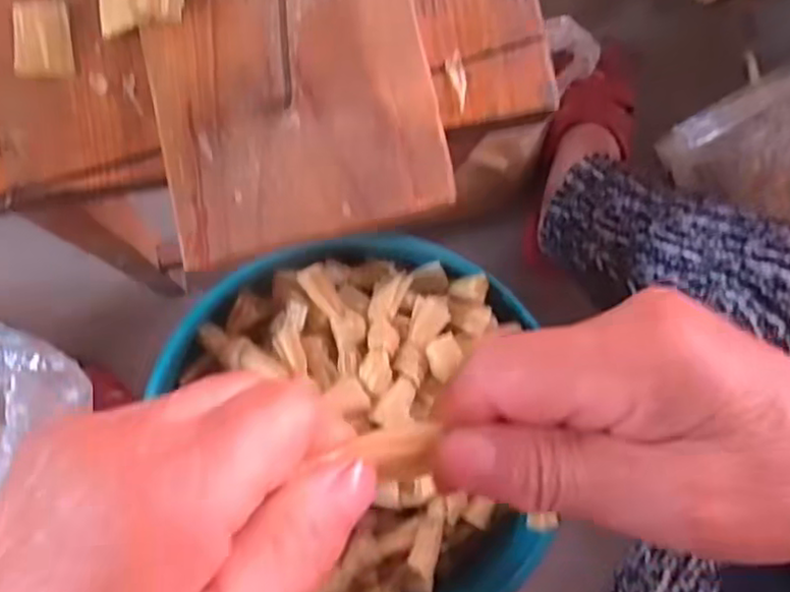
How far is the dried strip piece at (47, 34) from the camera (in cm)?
25.2
